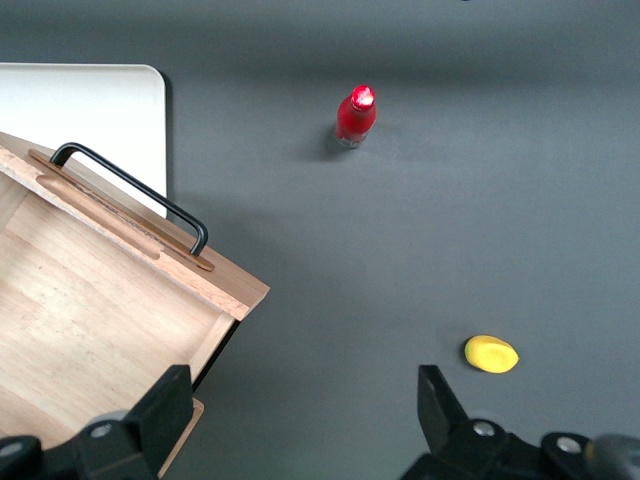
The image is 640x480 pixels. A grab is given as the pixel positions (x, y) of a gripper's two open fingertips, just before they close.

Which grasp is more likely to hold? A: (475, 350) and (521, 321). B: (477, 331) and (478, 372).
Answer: B

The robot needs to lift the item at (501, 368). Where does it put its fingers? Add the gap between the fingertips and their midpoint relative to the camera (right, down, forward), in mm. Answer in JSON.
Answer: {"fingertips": [[484, 376], [495, 326]], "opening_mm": 85, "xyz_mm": [272, 184, 632]}

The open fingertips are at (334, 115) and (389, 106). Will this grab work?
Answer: Yes

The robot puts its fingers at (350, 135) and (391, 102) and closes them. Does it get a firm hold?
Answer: No

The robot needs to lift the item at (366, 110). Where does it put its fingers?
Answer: [[339, 102], [379, 118]]

